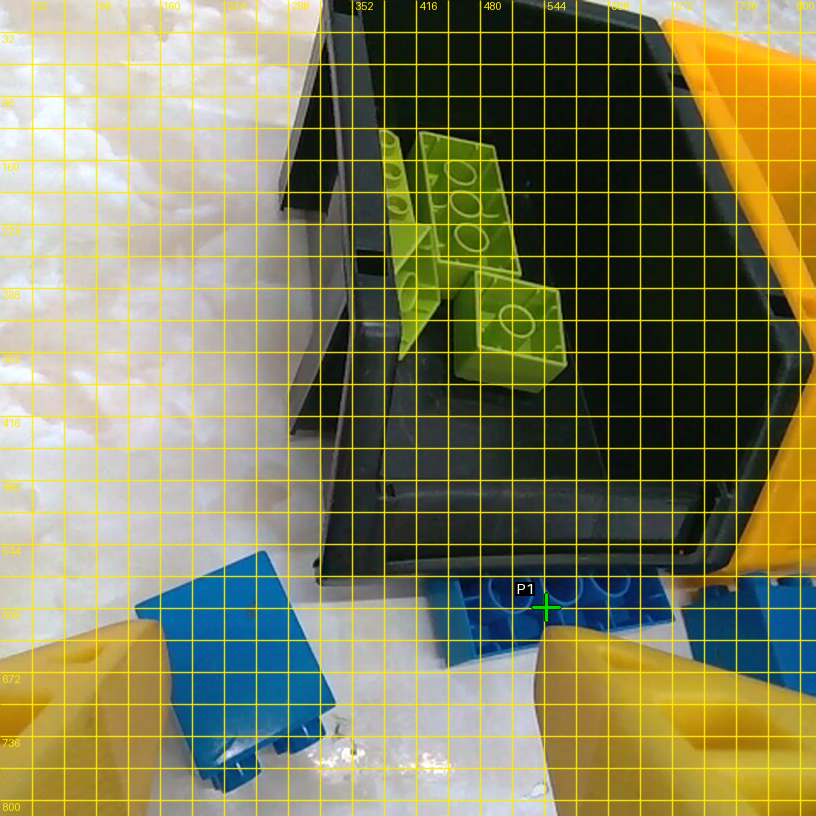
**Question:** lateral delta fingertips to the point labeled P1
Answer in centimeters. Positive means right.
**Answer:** 5.4

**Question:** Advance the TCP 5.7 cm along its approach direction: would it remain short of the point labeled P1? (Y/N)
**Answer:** Y.

